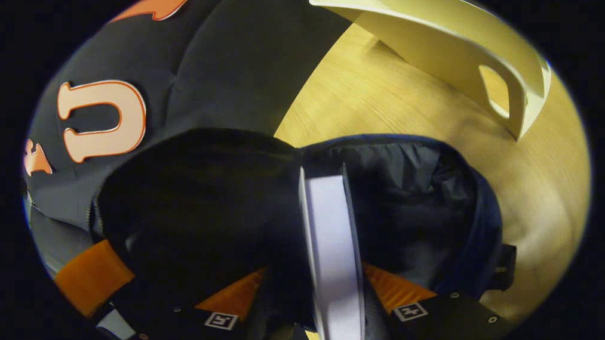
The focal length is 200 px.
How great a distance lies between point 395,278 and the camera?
0.09 metres

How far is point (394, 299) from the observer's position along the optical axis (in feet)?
0.23

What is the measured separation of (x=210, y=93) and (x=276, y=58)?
182mm

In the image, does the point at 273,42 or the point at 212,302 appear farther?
the point at 273,42

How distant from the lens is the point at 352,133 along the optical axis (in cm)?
32.5

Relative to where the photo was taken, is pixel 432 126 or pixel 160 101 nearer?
pixel 432 126

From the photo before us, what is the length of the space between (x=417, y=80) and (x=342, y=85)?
169mm

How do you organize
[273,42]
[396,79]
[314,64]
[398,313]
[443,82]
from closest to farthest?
[398,313]
[443,82]
[396,79]
[273,42]
[314,64]

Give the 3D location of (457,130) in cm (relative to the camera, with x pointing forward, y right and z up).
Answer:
(17.3, 18.7, 5.9)

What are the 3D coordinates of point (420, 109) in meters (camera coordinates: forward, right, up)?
(0.219, 0.162, 0.100)

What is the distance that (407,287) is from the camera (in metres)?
0.08

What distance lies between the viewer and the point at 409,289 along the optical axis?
0.08m

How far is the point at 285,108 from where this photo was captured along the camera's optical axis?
1.799 feet

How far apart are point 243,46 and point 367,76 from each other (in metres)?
0.26

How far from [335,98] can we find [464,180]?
1.013ft

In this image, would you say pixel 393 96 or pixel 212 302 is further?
pixel 393 96

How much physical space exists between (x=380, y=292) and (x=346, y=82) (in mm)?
390

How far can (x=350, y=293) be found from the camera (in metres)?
0.09

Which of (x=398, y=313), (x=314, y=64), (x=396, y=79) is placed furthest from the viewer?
(x=314, y=64)

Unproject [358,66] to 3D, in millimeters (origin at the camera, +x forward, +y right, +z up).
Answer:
(323, 110, 240)

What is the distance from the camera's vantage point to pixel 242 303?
0.251 feet

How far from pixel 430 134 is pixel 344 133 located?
16.3 cm

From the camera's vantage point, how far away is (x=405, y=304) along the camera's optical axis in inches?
2.41
